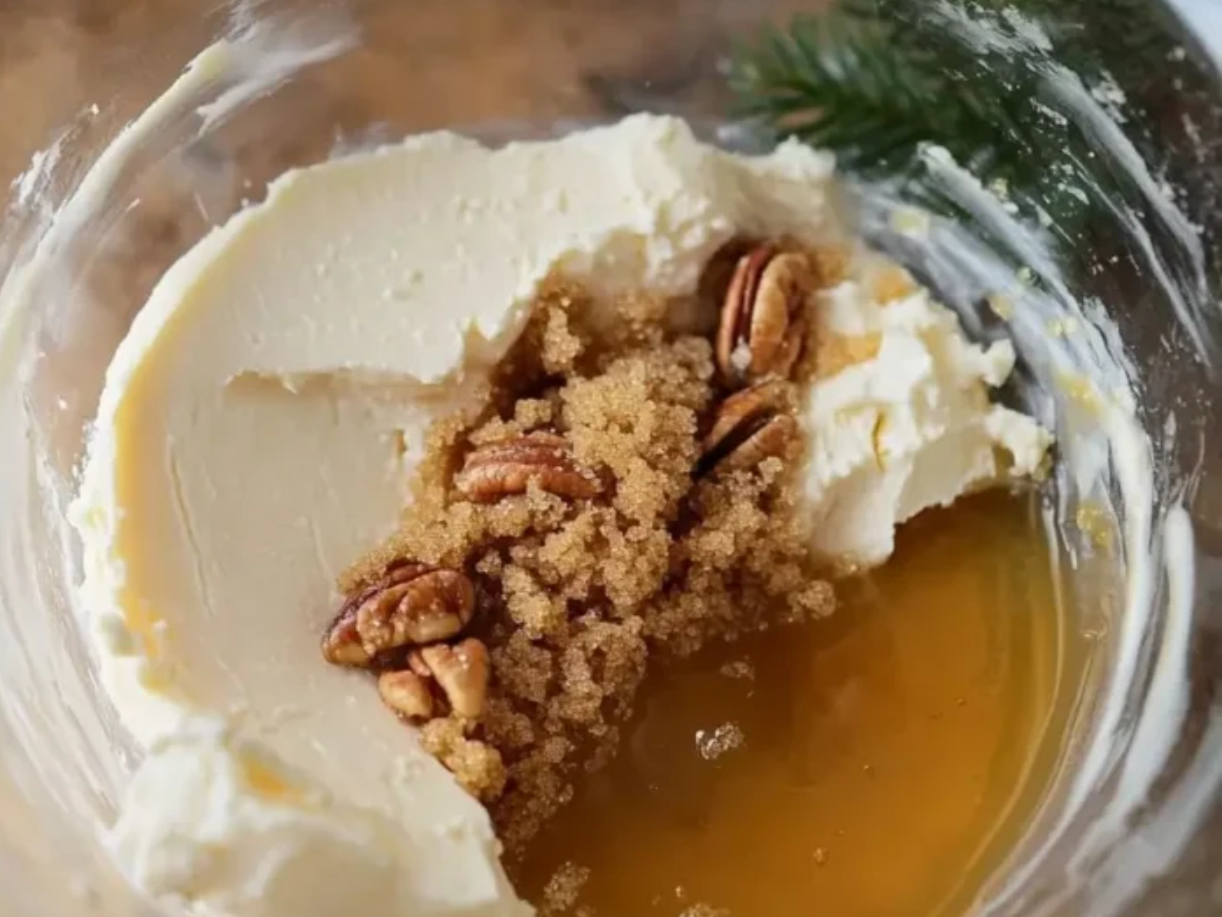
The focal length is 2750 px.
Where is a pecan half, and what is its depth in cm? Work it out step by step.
Pixel: (400, 612)
Endpoints: (323, 646), (470, 584)
Size in pixels = sqrt((470 - 323)^2 + (646 - 584)^2) = 160 px
Physical size ≈ 2.7 cm
Distance from the camera = focal length * physical size / size in pixels = 2750 * 2.7 / 160 = 46.4 cm
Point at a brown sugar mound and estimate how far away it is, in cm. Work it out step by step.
Pixel: (593, 539)
Endpoints: (500, 835), (668, 318)
Size in pixels = sqrt((668 - 500)^2 + (835 - 318)^2) = 544 px
Physical size ≈ 9.5 cm
Distance from the camera = focal length * physical size / size in pixels = 2750 * 9.5 / 544 = 48.0 cm
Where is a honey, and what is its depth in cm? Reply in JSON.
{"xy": [807, 796], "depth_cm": 48.3}
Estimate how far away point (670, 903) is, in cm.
47.5
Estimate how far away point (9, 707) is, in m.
0.47
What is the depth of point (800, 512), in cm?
48.8
